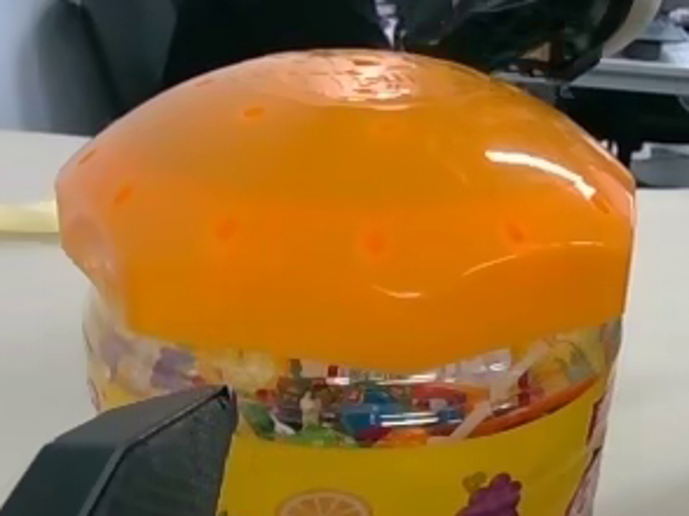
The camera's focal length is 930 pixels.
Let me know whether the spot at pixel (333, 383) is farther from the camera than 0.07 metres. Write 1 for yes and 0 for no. 1
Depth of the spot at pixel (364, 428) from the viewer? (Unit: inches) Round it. approx. 6 inches
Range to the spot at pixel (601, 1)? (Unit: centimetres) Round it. approx. 30 centimetres
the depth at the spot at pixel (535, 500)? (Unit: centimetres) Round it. approx. 17 centimetres
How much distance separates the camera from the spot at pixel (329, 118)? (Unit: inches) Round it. approx. 7 inches
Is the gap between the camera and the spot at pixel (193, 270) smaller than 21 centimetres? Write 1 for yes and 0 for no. 1
